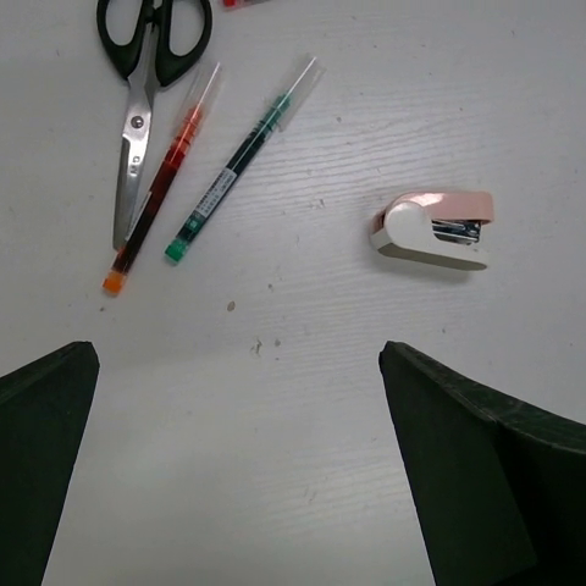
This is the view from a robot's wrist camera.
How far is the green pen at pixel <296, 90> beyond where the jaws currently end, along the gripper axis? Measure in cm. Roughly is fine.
19 cm from the fingertips.
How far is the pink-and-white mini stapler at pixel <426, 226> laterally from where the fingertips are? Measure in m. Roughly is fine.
0.10 m to the right, more or less.
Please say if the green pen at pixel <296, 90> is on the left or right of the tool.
I'd say right.
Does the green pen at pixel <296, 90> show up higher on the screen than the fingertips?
Yes.
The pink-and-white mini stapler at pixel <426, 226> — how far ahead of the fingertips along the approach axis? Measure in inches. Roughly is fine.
I'd say 4 in.
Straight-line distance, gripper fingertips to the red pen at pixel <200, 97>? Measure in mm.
Something like 178 mm.
